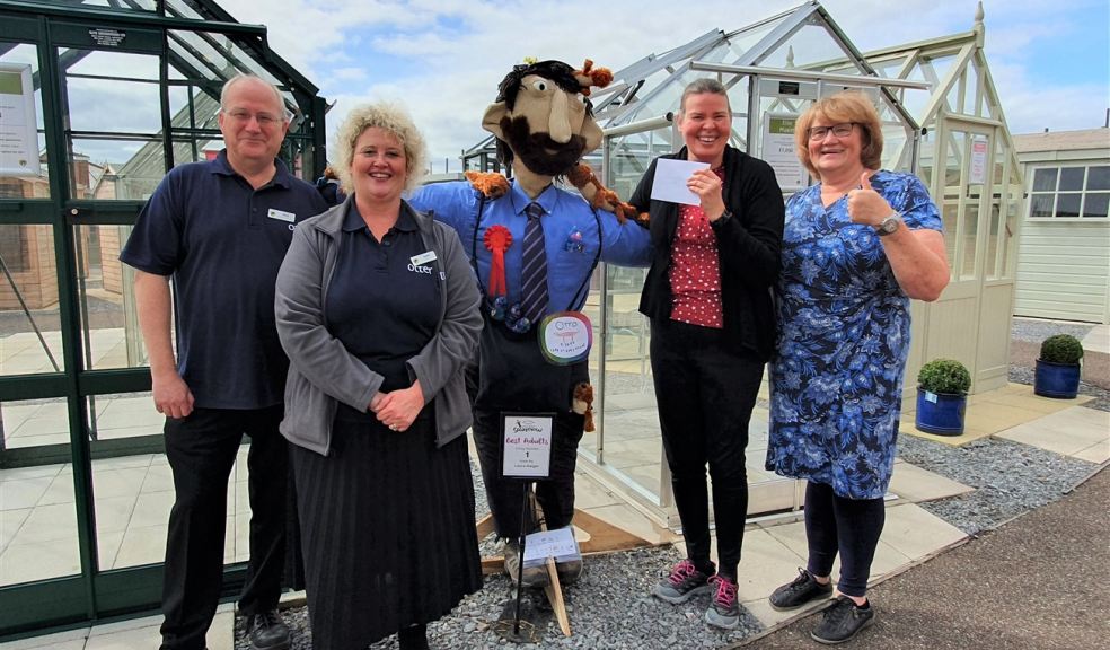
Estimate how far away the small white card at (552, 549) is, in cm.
260.9
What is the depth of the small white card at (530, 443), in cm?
246.1
